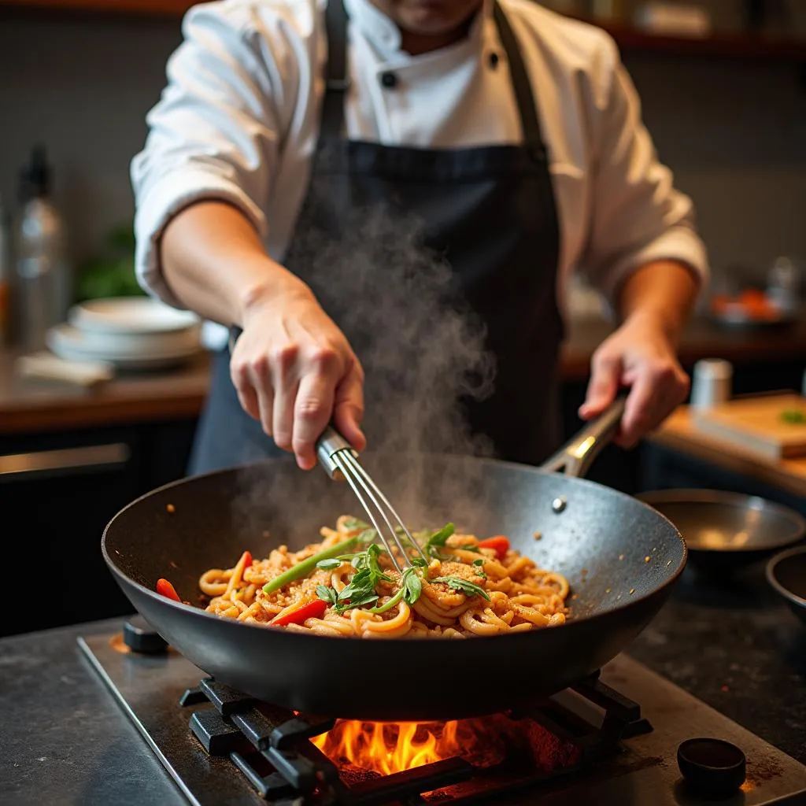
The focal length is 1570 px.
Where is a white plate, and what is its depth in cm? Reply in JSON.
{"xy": [113, 351], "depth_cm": 191.6}
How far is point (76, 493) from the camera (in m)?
1.792
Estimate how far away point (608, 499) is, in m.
1.153
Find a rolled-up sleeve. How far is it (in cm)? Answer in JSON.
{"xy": [634, 195], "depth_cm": 155.3}
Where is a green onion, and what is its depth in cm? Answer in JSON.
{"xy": [307, 566], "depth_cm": 109.8}
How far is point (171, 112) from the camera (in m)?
1.359
